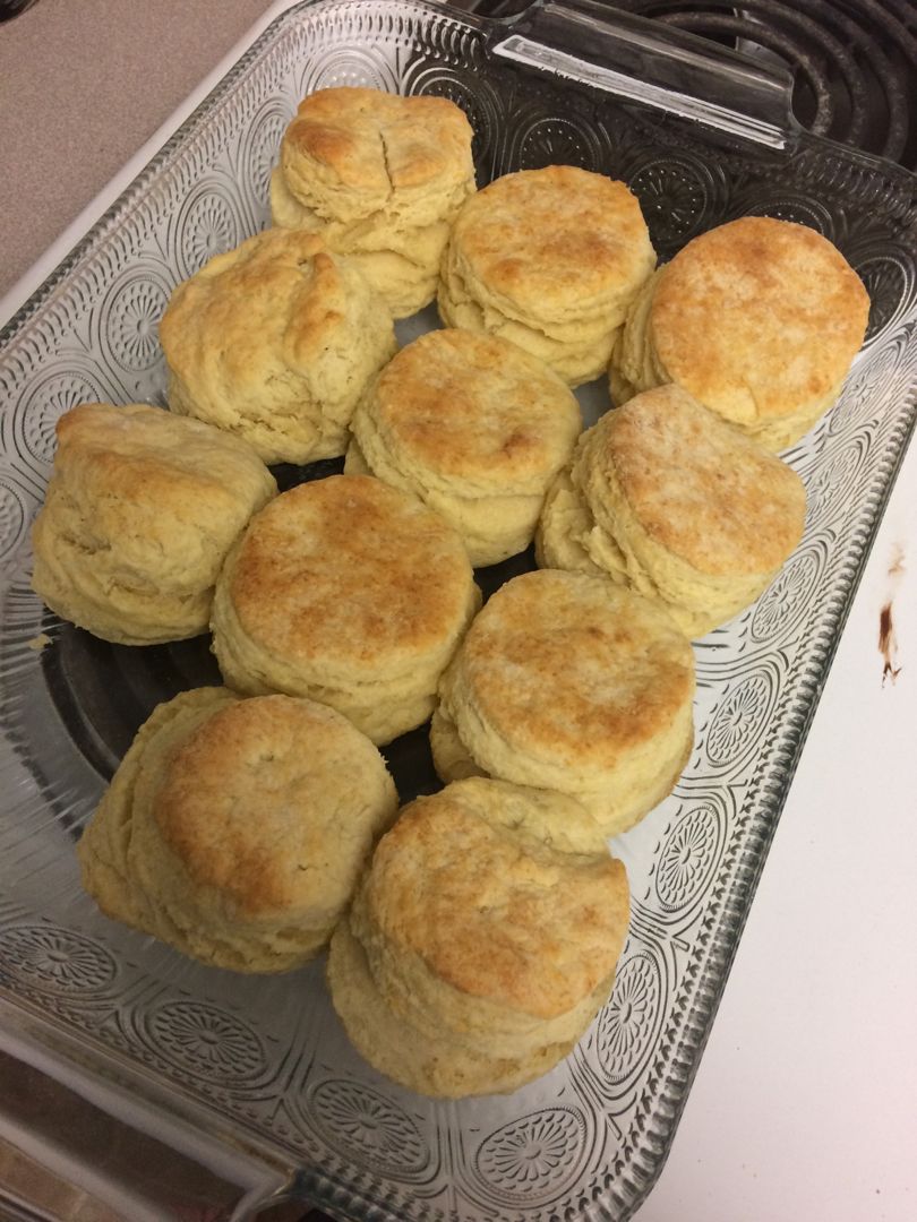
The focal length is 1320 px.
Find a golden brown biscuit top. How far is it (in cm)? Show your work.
Location: (498, 901)
Opposite edges: (383, 837), (613, 966)
Span in pixels = sqrt((613 - 383)**2 + (966 - 837)**2) = 264 px
Real span ~ 5.9 cm
Distance = focal length * real span / span in pixels = 1320 * 5.9 / 264 = 29.5 cm
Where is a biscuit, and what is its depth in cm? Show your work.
Location: (480, 938)
Opposite edges: (395, 1078), (564, 797)
Span in pixels = sqrt((564 - 395)**2 + (1078 - 797)**2) = 328 px
Real span ~ 7.4 cm
Distance = focal length * real span / span in pixels = 1320 * 7.4 / 328 = 29.8 cm
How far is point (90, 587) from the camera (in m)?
0.35
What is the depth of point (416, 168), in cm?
39.8
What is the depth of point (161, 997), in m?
0.31
